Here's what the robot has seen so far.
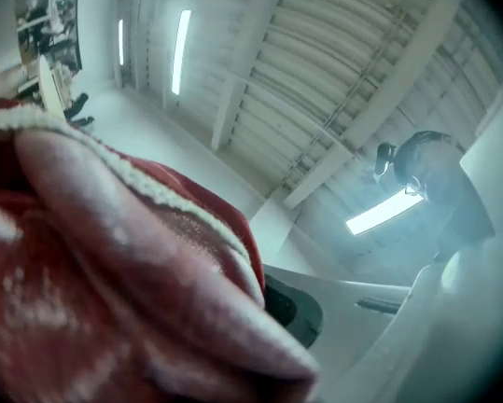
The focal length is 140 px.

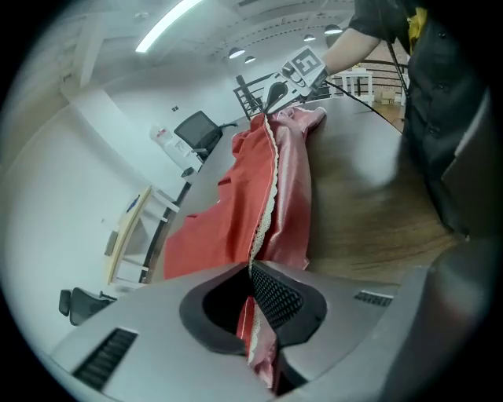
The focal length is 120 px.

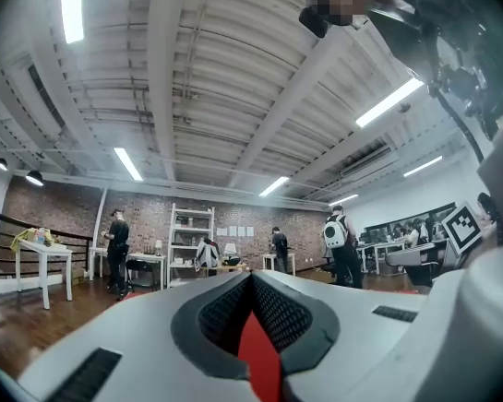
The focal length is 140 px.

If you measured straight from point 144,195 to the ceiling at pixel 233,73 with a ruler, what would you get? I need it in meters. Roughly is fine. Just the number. 3.8
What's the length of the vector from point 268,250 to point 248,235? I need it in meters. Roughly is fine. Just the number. 0.8
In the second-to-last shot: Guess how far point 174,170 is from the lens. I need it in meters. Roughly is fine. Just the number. 2.1
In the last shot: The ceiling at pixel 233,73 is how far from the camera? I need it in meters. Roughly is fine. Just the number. 1.4
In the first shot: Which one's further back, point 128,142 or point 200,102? point 200,102
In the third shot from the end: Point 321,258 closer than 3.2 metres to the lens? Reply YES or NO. YES
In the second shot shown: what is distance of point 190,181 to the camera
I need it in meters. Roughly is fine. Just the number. 2.0
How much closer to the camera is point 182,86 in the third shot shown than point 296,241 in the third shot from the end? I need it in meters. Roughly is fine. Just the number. 0.8
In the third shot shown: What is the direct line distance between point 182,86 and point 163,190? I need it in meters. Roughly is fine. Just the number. 3.0
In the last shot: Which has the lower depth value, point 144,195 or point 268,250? point 144,195
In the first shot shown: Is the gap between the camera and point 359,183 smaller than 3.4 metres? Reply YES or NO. YES
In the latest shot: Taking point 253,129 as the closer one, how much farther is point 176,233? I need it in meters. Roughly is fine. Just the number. 1.1
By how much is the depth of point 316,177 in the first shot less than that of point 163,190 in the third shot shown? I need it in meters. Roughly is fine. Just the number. 2.1
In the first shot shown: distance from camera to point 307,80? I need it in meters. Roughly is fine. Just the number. 1.3
